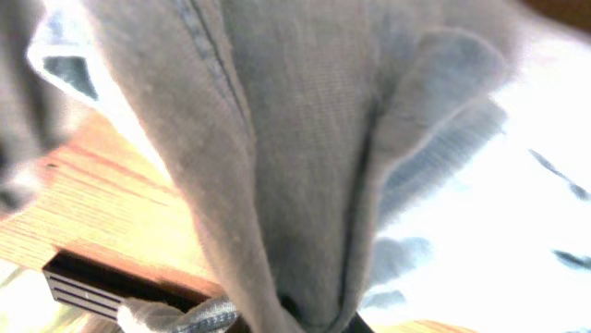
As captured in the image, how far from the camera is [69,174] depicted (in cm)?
22.3

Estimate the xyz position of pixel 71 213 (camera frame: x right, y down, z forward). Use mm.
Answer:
(-191, 39, 250)

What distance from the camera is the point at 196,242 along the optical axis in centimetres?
24.0

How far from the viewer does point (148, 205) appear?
22.7 centimetres

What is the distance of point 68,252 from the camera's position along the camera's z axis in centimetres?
28.6

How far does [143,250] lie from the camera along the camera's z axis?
26.1 centimetres

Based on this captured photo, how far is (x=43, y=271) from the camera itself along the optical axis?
0.933 feet

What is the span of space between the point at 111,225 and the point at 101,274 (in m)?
0.08

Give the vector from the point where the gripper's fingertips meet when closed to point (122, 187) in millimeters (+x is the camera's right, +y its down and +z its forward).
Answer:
(-129, -19, 125)

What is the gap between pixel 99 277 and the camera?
0.945 ft

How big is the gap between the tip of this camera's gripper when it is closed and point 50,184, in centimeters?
24.0

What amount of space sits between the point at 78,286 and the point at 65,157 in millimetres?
145

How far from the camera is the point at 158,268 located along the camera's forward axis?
0.893 ft

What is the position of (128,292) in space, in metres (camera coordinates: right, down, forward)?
(-0.165, 0.122, 0.289)

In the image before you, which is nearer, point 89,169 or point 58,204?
point 89,169

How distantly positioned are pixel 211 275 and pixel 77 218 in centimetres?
12.4

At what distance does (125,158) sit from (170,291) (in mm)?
155

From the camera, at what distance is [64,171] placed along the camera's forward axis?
0.22 m

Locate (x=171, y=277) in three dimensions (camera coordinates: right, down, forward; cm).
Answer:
(-11.8, 10.2, 27.6)

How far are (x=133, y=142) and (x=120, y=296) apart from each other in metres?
0.17

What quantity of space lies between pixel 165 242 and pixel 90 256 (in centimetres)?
9.8
